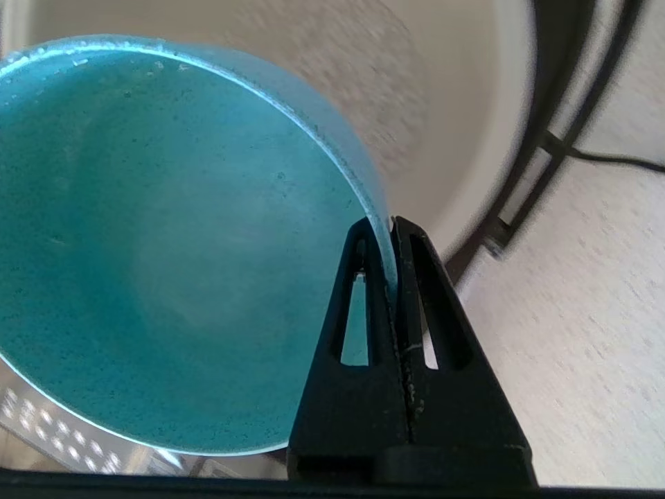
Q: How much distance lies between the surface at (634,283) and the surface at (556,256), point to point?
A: The distance from the surface at (634,283) to the surface at (556,256) is 66 millimetres.
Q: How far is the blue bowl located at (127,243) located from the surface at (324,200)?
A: A straight line from the blue bowl located at (127,243) to the surface at (324,200) would be 69 millimetres long.
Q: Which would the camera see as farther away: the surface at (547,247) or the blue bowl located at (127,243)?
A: Of the two, the surface at (547,247) and the blue bowl located at (127,243), the farther is the surface at (547,247).
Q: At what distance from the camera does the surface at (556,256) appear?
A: Looking through the camera, the surface at (556,256) is about 360 millimetres away.
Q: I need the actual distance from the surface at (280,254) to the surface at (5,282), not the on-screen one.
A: From the surface at (280,254) to the surface at (5,282) it is 81 millimetres.
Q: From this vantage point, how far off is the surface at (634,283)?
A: The surface at (634,283) appears at a camera distance of 353 millimetres.
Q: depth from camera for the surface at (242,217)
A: From the viewpoint of this photo, the surface at (242,217) is 159 millimetres away.
